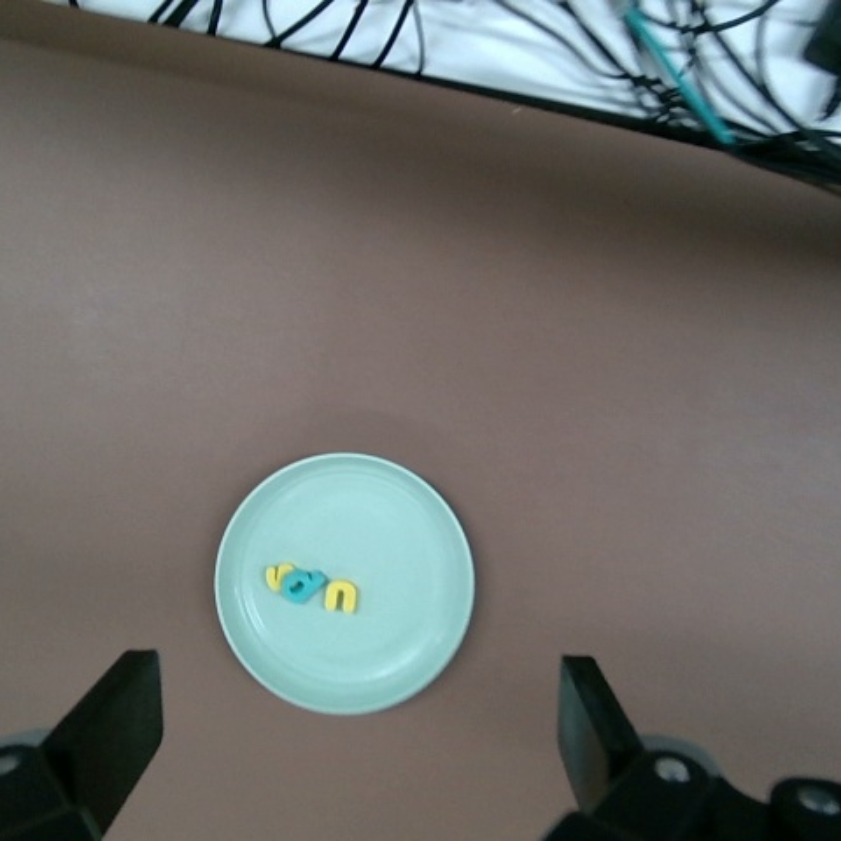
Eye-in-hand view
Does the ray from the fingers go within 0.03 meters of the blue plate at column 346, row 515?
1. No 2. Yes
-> 1
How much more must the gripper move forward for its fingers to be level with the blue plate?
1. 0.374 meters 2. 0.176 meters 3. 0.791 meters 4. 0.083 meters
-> 1
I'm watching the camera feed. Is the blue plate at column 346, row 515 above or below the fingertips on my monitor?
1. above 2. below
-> 1
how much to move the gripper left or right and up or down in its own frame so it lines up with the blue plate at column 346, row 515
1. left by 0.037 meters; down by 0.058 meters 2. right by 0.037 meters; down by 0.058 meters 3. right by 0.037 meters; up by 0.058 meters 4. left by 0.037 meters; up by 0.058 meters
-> 1
